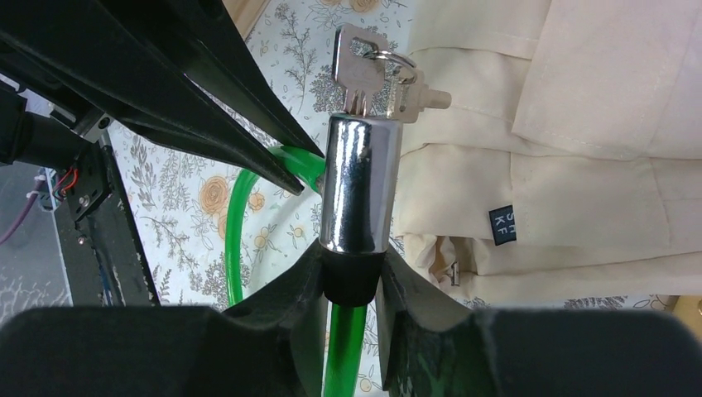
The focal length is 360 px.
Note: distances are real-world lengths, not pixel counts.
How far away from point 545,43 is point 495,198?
0.086 meters

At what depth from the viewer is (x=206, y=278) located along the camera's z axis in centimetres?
34.8

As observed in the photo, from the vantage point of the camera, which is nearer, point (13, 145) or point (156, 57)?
point (156, 57)

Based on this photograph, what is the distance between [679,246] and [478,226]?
91 millimetres

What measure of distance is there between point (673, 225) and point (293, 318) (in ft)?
0.634

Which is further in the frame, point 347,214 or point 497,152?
point 497,152

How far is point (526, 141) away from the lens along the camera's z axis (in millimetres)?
199

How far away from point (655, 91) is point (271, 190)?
0.278 m

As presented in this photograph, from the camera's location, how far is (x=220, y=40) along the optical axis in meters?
0.122

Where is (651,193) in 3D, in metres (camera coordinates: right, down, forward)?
(0.149, -0.005, 0.177)

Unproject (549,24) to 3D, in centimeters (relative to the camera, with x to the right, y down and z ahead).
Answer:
(10.2, -9.3, 18.5)

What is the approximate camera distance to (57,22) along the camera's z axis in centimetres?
8.7

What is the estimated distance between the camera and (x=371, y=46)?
9.9cm

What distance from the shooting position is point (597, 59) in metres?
0.180

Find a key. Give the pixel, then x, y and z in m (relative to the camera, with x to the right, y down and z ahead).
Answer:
(359,74), at (0.001, -0.036, 0.099)

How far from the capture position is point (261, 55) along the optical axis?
14.63 inches

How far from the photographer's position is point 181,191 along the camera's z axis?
0.385m

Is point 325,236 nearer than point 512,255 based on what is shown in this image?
Yes

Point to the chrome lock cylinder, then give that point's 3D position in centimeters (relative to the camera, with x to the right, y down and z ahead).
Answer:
(358, 182), at (0.1, -0.6, 9.9)
